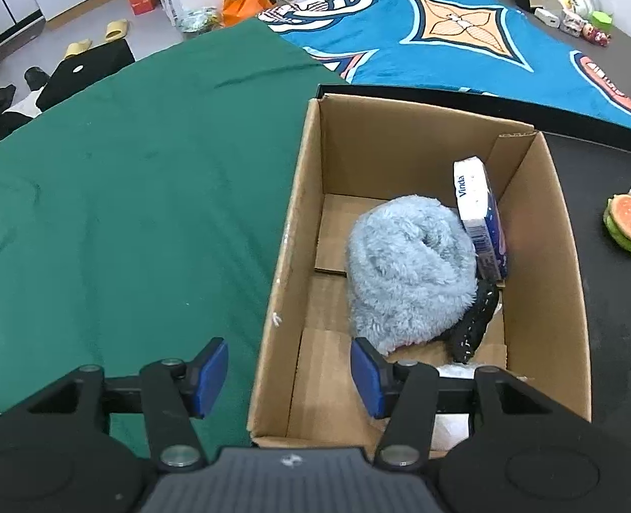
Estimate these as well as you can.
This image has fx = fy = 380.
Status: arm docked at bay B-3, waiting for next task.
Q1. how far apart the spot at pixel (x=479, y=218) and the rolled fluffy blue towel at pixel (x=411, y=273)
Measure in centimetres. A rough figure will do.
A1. 6 centimeters

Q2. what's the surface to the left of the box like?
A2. It's covered with a plain dark green cloth.

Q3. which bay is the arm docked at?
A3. The arm is docked at bay B-3.

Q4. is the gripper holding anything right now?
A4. No, it's empty

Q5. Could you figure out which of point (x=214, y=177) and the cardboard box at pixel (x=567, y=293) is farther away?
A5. point (x=214, y=177)

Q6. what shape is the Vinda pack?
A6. A rectangular block

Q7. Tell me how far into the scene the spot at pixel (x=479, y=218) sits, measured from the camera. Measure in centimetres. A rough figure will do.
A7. 21 centimeters

